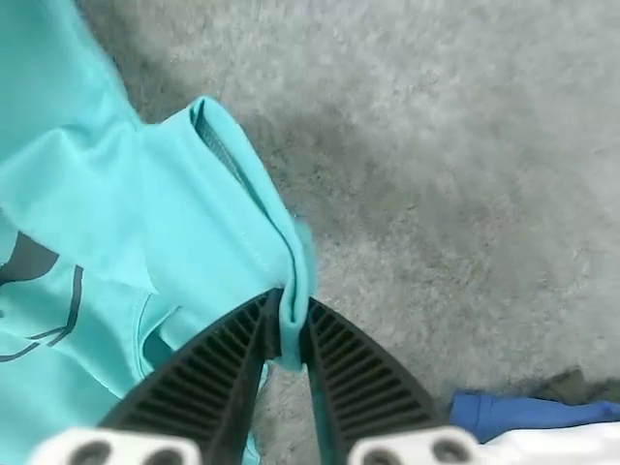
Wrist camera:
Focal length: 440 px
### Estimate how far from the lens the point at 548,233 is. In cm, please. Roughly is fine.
31 cm

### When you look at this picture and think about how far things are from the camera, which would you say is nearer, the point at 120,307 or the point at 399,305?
The point at 120,307

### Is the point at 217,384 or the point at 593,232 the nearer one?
The point at 217,384

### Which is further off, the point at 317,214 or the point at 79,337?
The point at 317,214

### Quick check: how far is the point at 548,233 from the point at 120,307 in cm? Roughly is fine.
28 cm

